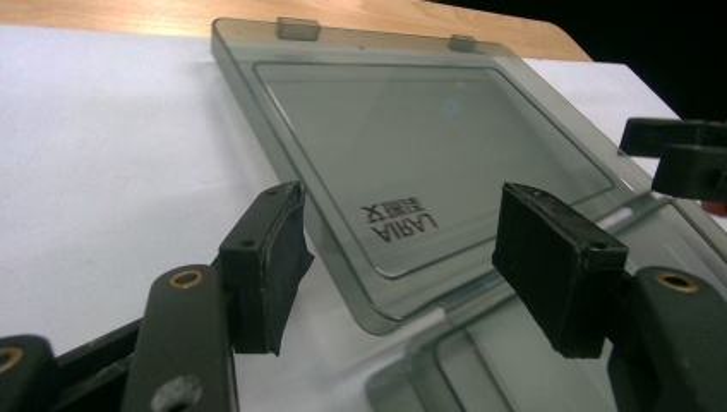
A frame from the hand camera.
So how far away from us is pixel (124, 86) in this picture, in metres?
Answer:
0.135 m, roughly.
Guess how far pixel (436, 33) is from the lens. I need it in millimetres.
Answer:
Close to 322 mm.
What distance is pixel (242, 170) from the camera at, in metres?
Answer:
That's 0.136 m.
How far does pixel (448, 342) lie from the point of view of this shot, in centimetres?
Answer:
13.0 cm or so.
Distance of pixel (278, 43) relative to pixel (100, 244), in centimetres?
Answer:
roughly 12.7 cm
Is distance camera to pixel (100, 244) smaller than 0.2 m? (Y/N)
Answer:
Y.
